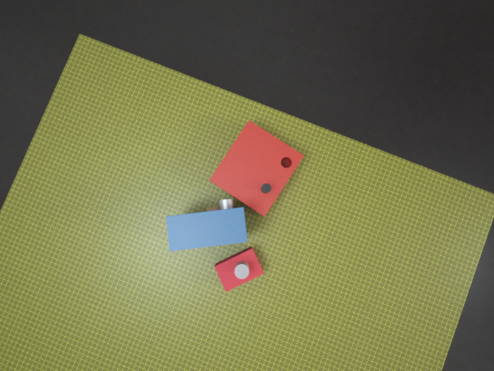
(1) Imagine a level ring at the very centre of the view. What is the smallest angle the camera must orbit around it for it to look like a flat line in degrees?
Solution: ~86 degrees
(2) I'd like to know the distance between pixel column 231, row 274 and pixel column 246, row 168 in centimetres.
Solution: ~20.9 cm
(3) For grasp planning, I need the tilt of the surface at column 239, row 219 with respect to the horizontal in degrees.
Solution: ~0 degrees
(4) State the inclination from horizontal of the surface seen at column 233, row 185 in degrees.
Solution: ~0 degrees
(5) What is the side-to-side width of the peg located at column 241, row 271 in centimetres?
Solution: ~2.7 cm
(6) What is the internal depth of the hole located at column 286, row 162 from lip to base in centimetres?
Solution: ~3.2 cm
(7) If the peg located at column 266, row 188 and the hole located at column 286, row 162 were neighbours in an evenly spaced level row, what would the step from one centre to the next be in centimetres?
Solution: ~6.6 cm
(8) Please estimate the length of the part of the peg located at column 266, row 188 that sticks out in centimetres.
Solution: ~1.7 cm
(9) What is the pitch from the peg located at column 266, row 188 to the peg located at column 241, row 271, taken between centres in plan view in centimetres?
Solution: ~16.1 cm
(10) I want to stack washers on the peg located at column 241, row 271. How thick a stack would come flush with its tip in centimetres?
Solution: ~3.5 cm
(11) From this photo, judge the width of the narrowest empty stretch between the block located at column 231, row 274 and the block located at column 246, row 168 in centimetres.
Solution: ~6.7 cm
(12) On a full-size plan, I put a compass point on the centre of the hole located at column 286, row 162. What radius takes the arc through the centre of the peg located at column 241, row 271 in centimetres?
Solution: ~22.4 cm
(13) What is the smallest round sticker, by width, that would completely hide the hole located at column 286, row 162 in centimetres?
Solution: ~2.2 cm
